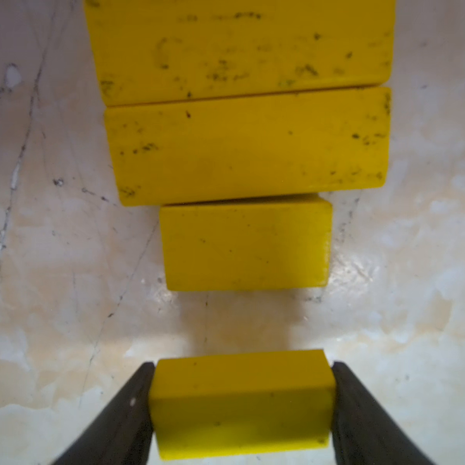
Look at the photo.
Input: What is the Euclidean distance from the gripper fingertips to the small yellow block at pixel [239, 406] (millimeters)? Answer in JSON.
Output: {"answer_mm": 13}
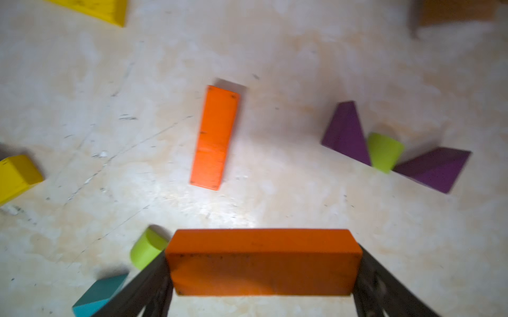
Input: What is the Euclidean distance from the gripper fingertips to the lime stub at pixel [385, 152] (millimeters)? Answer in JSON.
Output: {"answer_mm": 159}
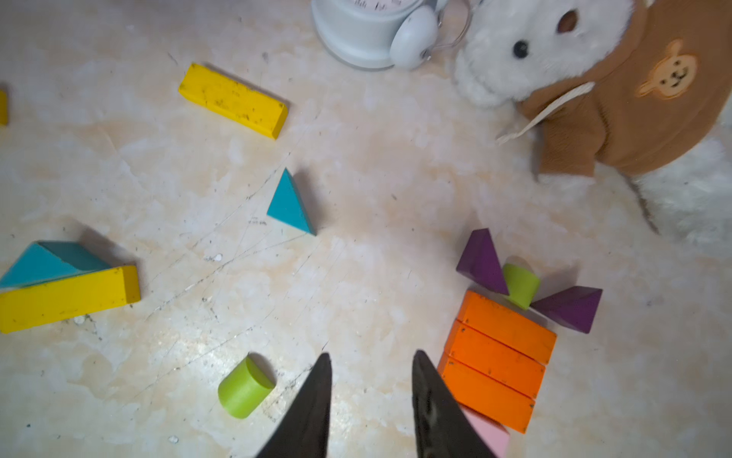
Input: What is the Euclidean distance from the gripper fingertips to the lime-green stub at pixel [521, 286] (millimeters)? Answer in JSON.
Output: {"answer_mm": 210}
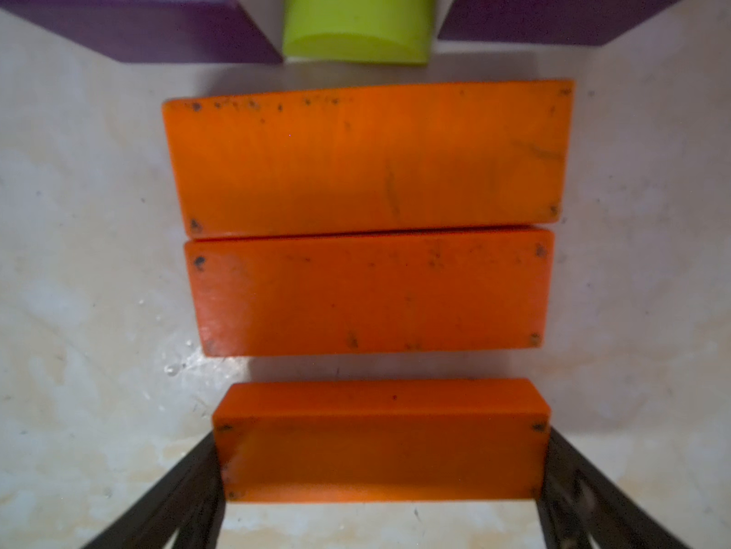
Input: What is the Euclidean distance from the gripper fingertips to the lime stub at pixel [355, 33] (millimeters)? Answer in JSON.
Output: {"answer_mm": 101}
